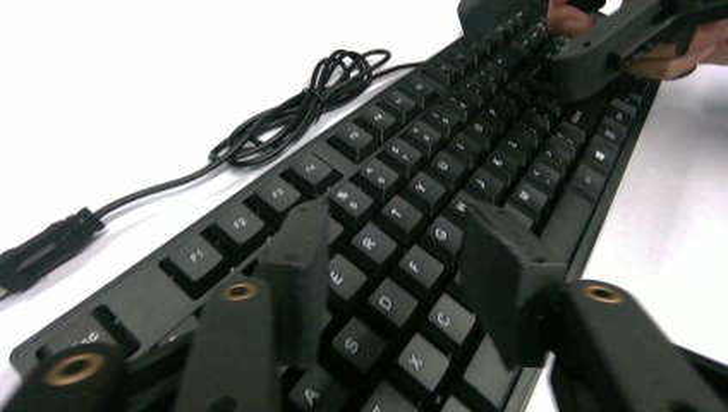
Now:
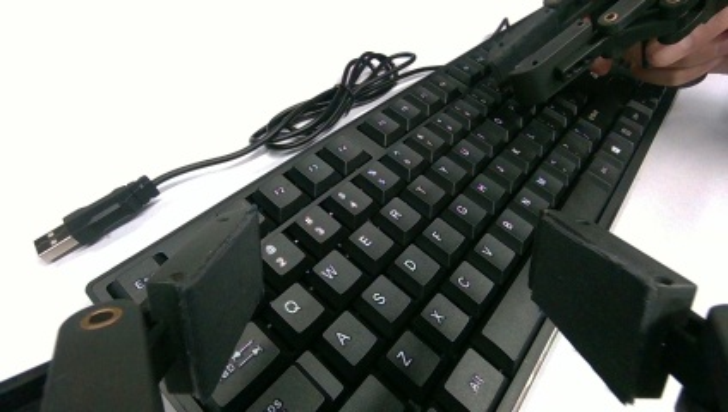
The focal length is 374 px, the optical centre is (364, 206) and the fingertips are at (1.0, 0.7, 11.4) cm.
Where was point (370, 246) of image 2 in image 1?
[341, 283]
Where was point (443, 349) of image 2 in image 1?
[422, 398]
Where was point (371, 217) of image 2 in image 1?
[343, 248]
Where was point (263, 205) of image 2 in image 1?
[221, 240]
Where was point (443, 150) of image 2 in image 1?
[421, 164]
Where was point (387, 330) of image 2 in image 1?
[361, 381]
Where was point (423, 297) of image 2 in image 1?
[400, 340]
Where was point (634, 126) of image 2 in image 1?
[617, 127]
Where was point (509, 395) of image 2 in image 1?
out of view
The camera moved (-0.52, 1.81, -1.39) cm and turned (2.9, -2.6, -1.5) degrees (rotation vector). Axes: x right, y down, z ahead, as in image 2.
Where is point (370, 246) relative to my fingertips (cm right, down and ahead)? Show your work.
Match in image 1: (341, 283)
Lens distortion: small
Without the rotation = (341, 283) rotated by (-2.9, 2.6, 1.5) degrees = (356, 302)
Disparity in y = 302 - 246 = 56 px
Pixels from centre = 302 - 206 = 96 px
Depth = (focal length * move down - pixels from centre * move ahead) / disparity = (374 * 1.81 - 96 * (-1.39)) / 56 = (676.94 - (-133.44)) / 56 = 810.38 / 56 = 14.5 cm
Right of the camera = (x - centre x) * depth / focal length = (370 - 364) * 14.5 / 374 = 0.2 cm
Down from the camera = (y - centre y) * depth / focal length = (246 - 206) * 14.5 / 374 = 1.6 cm
From the fingertips = (right, down, depth) - fingertips = (0.2, 1.6, 14.5) - (1.0, 0.7, 11.4) = (-0.8, 0.9, 3.1) cm
Is that point where the fingertips would close? no
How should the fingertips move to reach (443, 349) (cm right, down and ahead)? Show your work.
Match in image 1: (422, 398)
Lens distortion: small
Without the rotation = (422, 398) rotated by (-2.9, 2.6, 1.5) degrees = (436, 426)
Disparity in y = 426 - 349 = 77 px
Pixels from centre = 426 - 206 = 220 px
Depth = (focal length * move down - pixels from centre * move ahead) / disparity = (374 * 1.81 - 220 * (-1.39)) / 77 = (676.94 - (-305.8)) / 77 = 982.74 / 77 = 12.8 cm
Right of the camera = (x - centre x) * depth / focal length = (443 - 364) * 12.8 / 374 = 2.7 cm
Down from the camera = (y - centre y) * depth / focal length = (349 - 206) * 12.8 / 374 = 4.9 cm
From the fingertips = (right, down, depth) - fingertips = (2.7, 4.9, 12.8) - (1.0, 0.7, 11.4) = (1.7, 4.2, 1.4) cm
Is that point where the fingertips would close? no
